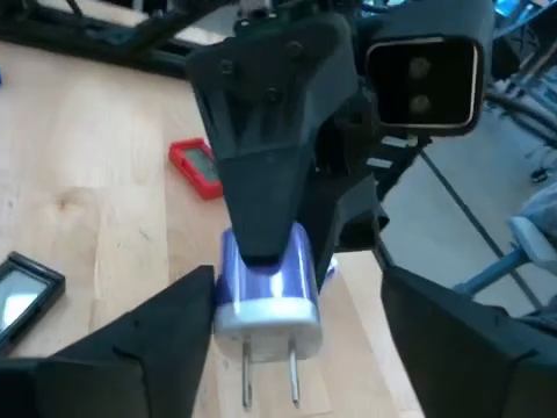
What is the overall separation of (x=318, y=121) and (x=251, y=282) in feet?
0.19

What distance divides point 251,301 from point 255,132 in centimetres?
5.4

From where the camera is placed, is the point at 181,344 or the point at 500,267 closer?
the point at 181,344

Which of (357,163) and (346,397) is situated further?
(346,397)

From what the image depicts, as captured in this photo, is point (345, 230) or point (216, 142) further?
point (345, 230)

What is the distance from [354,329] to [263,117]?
20.2 cm

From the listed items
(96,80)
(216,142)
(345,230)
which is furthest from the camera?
(96,80)

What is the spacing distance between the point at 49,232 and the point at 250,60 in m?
0.19

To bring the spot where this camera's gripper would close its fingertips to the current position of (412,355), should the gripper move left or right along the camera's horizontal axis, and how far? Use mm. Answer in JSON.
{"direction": "right", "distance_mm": 26}

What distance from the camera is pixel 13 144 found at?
0.927 feet

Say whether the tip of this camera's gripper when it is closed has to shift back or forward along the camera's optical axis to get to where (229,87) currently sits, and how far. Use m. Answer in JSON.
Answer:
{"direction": "forward", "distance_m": 0.022}

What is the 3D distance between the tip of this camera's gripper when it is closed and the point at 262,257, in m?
0.01

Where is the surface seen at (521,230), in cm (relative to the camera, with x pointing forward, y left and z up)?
(63.9, -40.5, -3.6)

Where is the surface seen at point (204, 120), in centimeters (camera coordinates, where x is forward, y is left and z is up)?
(12.7, 2.5, 3.0)

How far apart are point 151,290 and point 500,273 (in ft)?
2.32

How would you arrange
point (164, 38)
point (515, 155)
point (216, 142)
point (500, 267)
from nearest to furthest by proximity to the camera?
point (216, 142), point (164, 38), point (500, 267), point (515, 155)

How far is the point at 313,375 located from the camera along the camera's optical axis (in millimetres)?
238

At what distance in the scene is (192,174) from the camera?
1.044 feet

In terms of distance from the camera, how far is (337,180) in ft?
0.55

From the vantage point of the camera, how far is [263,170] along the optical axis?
0.11 meters

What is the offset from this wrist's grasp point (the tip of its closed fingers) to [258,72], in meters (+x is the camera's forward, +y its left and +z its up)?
(0.018, 0.012, 0.066)

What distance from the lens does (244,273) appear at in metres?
0.10

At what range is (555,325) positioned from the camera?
58.8cm

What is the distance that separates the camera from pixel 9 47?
1.215 feet

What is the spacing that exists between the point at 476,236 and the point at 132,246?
7.387 ft

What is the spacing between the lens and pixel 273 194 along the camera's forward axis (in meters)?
0.11

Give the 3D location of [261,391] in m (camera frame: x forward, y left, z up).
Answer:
(0.219, 0.010, -0.107)
